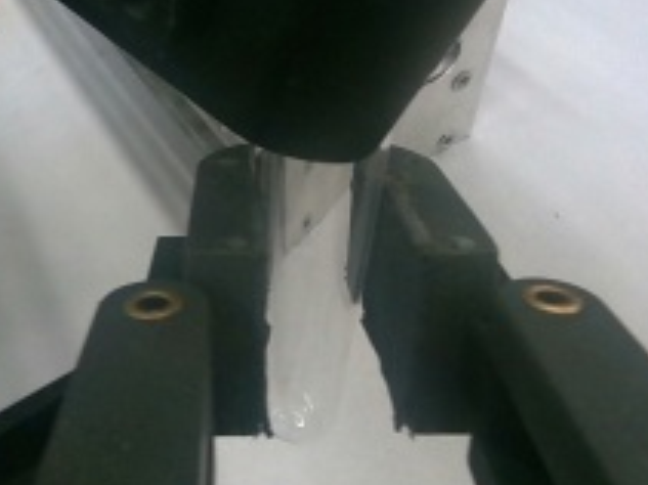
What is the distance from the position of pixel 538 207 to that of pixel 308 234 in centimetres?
19.0

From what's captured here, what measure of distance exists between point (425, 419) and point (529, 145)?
20.9cm

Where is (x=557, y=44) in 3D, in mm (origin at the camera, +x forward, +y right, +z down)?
(310, 106, -91)

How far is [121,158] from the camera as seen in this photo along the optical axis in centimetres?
27.0

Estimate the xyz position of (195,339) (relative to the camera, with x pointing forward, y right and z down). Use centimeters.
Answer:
(6.7, -1.3, 1.0)

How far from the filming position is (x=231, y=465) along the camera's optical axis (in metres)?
0.20

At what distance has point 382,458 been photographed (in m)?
0.20

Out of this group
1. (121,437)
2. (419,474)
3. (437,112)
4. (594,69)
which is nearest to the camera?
(121,437)

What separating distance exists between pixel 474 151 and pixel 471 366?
200 millimetres

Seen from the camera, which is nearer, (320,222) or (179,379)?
(179,379)

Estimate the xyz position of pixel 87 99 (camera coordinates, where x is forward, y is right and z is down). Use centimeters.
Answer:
(29.0, -10.7, -6.4)

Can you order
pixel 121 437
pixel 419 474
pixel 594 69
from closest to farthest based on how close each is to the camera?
pixel 121 437 → pixel 419 474 → pixel 594 69

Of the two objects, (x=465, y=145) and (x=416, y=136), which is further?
(x=465, y=145)

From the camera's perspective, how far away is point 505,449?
7.6 cm

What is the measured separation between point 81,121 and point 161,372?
0.25 meters

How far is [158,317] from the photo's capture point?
0.230 ft

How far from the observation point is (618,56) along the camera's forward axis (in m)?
0.30

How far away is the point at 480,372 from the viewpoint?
0.265 ft

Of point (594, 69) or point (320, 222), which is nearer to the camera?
point (320, 222)

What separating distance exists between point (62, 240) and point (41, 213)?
1.8 centimetres

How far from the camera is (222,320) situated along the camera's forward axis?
0.08 m

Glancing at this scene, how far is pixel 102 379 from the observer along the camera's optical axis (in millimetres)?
61

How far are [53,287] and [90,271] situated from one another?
0.046ft
